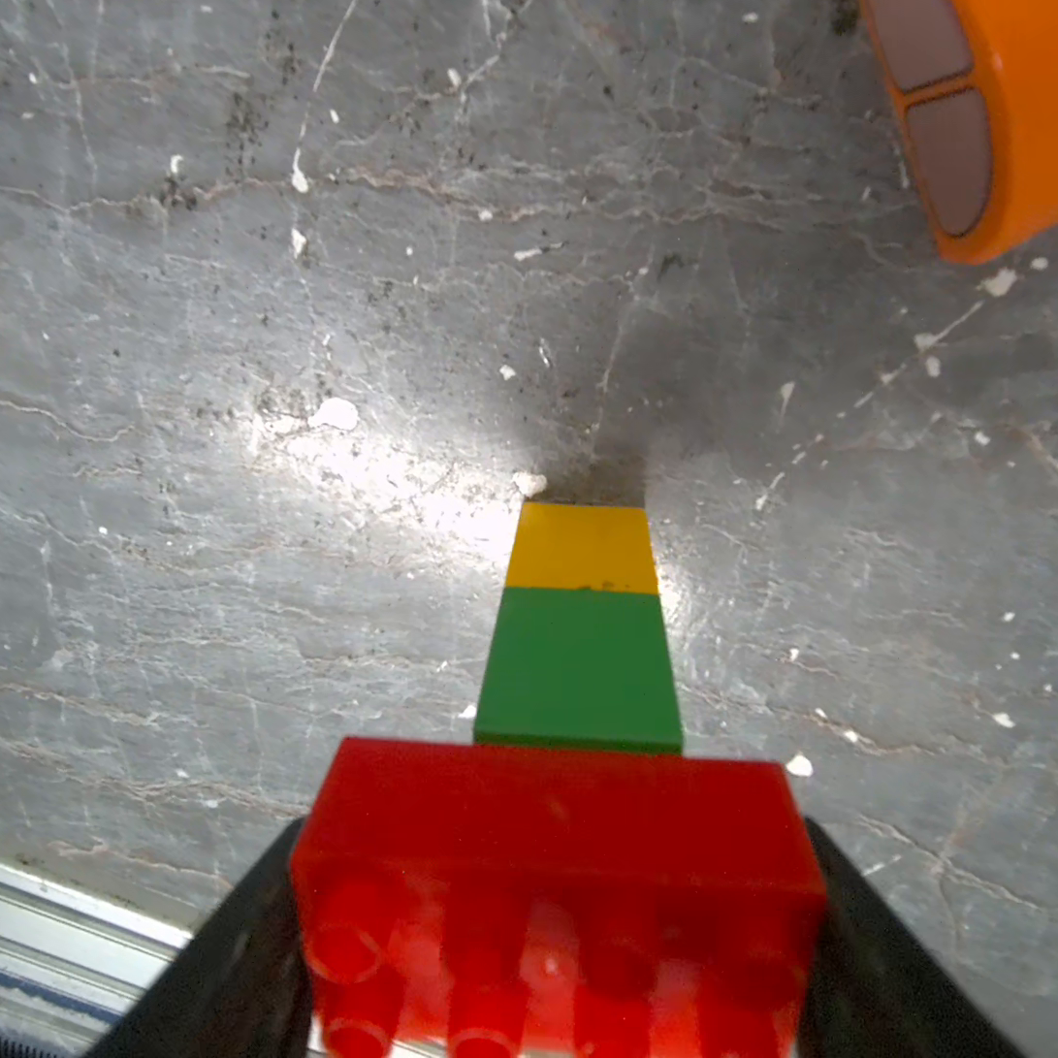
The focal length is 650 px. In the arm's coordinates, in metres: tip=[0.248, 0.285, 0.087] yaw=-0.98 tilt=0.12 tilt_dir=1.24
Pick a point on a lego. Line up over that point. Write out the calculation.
Lego: at (584, 902)
Going straight down, the gripper lands at: (563, 850)
Gap right in the image ≈ 0.003 m
Gap up in the image ≈ 0.010 m (measured parallel to the ground, though from here the point appears below the landing spot)
Image right, in the arm's axes = (cos(yaw), sin(yaw)) = (cos(-0.98), sin(-0.98)) = (0.557, -0.830)
Image up, in the arm's axes = (-sin(yaw), cos(yaw)) = (0.830, 0.557)
Move = gap right × image right + gap up × image up = 0.003 × (0.557, -0.830) + 0.010 × (0.830, 0.557) = (0.010, 0.003) m
Target = tip + move = (0.248, 0.285) + (0.010, 0.003) = (0.258, 0.288) m
Length of the move = √(0.010² + 0.003²) = 0.010 m
Lined up already (within 0.02 m)? 0.010 < 0.02, so yes
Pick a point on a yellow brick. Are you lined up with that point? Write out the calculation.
Yellow brick: at (577, 546)
Going straight down, the gripper lands at: (563, 850)
Gap right in the image ≈ -0.002 m
Gap up in the image ≈ 0.016 m
Image right, in the arm's axes = (cos(yaw), sin(yaw)) = (cos(-0.98), sin(-0.98)) = (0.557, -0.830)
Image up, in the arm's axes = (-sin(yaw), cos(yaw)) = (0.830, 0.557)
Move = gap right × image right + gap up × image up = -0.002 × (0.557, -0.830) + 0.016 × (0.830, 0.557) = (0.012, 0.011) m
Target = tip + move = (0.248, 0.285) + (0.012, 0.011) = (0.260, 0.296) m
Length of the move = √(0.012² + 0.011²) = 0.016 m
Lined up (within 0.02 m)? 0.016 < 0.02, so yes
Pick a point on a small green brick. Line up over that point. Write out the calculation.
Small green brick: at (577, 676)
Going straight down, the gripper lands at: (563, 850)
Gap right in the image ≈ 0.000 m
Gap up in the image ≈ 0.013 m
Image right, in the arm's axes = (cos(yaw), sin(yaw)) = (cos(-0.98), sin(-0.98)) = (0.557, -0.830)
Image up, in the arm's axes = (-sin(yaw), cos(yaw)) = (0.830, 0.557)
Move = gap right × image right + gap up × image up = 0.000 × (0.557, -0.830) + 0.013 × (0.830, 0.557) = (0.011, 0.007) m
Target = tip + move = (0.248, 0.285) + (0.011, 0.007) = (0.259, 0.292) m
Length of the move = √(0.011² + 0.007²) = 0.013 m
Lined up already (within 0.02 m)? 0.013 < 0.02, so yes
